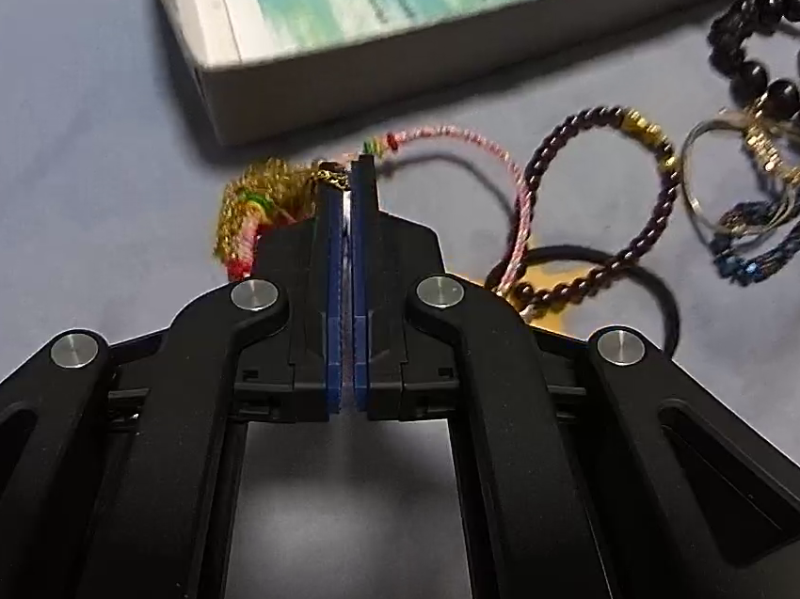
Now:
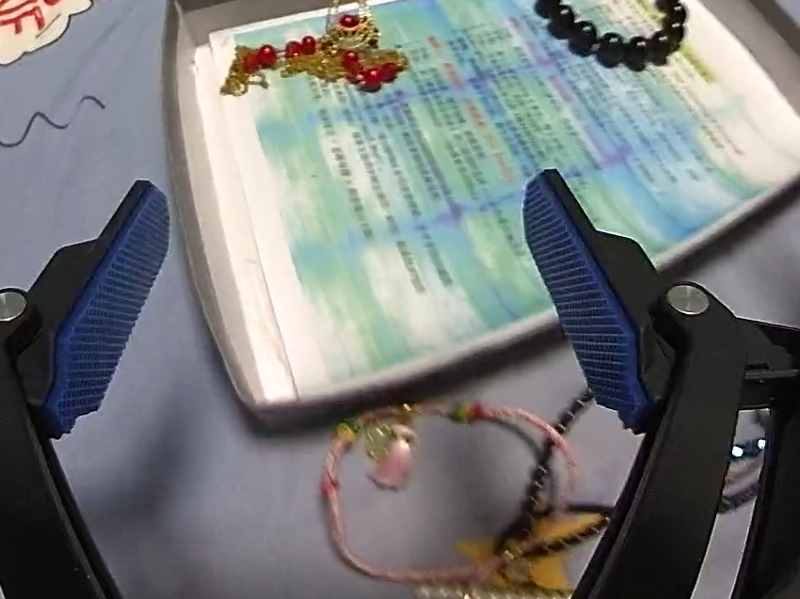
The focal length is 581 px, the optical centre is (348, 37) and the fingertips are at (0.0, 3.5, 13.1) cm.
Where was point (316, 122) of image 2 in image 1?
out of view
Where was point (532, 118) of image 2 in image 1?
out of view
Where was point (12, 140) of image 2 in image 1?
out of view
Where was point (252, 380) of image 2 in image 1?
[200, 55]
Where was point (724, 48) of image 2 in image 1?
out of view
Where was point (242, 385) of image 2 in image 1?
[191, 57]
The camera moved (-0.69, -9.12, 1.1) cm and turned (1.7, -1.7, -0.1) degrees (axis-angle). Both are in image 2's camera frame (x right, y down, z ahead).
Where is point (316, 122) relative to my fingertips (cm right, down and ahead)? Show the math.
In image 1: out of view, so can't triangulate
Estimated depth: about 25.0 cm
Right of the camera = (x - centre x) * depth / focal length = (316 - 348) * 25.0 / 581 = -1.4 cm
Down from the camera = (y - centre y) * depth / focal length = (122 - 37) * 25.0 / 581 = 3.7 cm
From the fingertips = (right, down, depth) - fingertips = (-1.4, 3.7, 25.0) - (0.0, 3.5, 13.1) = (-1.4, 0.2, 11.9) cm
Between the fingers? no
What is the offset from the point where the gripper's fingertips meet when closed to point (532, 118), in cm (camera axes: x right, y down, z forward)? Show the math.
In image 1: out of view, so can't triangulate
Estimated depth: about 24.9 cm
Right of the camera: about 8.2 cm
Down from the camera: about 3.6 cm
From the fingertips = (right, down, depth) - fingertips = (8.2, 3.6, 24.9) - (0.0, 3.5, 13.1) = (8.2, 0.1, 11.8) cm
Between the fingers? no
